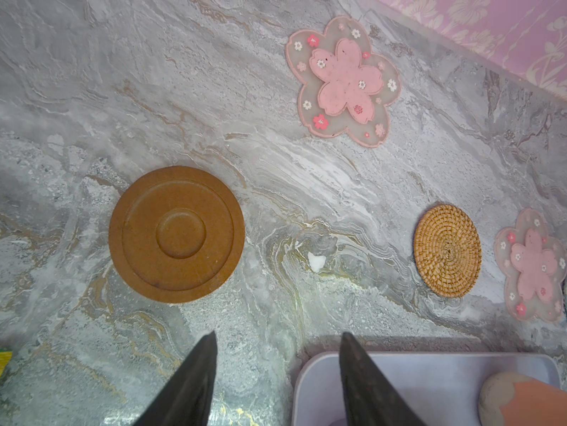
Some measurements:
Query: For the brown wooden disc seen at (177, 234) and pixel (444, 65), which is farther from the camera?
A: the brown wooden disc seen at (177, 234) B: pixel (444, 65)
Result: B
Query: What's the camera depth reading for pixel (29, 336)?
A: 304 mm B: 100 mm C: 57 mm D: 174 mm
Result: D
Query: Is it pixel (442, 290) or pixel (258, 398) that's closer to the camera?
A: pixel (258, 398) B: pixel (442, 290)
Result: A
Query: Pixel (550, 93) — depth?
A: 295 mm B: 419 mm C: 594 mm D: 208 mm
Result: B
